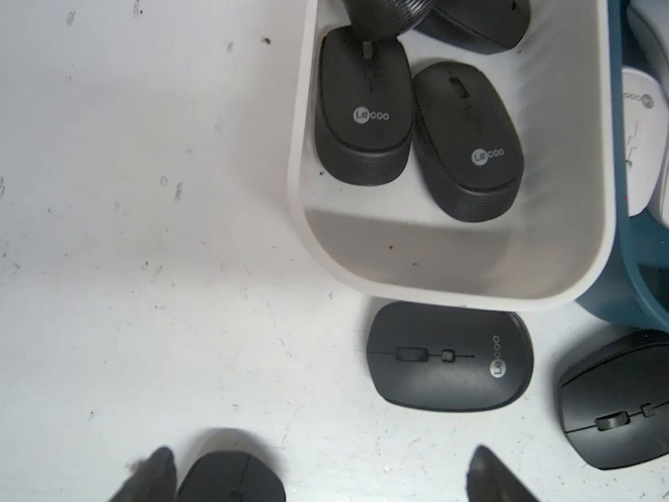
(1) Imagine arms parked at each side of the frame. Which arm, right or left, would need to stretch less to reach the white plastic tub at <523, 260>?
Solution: Right
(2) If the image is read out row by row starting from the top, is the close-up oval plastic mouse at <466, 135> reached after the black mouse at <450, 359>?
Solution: No
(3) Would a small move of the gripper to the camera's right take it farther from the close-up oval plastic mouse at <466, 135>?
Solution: No
